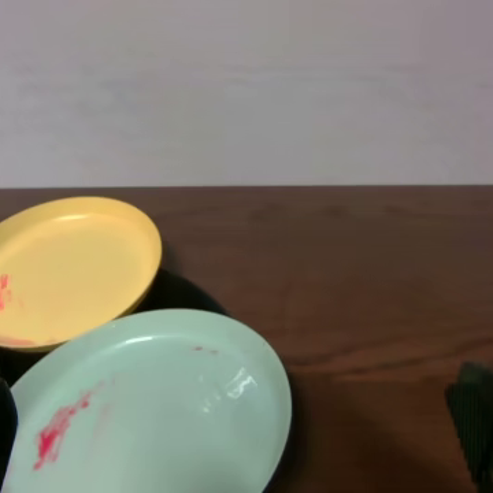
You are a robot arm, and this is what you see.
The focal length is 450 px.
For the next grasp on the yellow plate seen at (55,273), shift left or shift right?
My answer: left.
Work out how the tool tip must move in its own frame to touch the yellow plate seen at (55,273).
Move 15.3 centimetres left, 12.1 centimetres down and 28.5 centimetres forward.
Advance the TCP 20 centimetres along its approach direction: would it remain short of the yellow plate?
yep
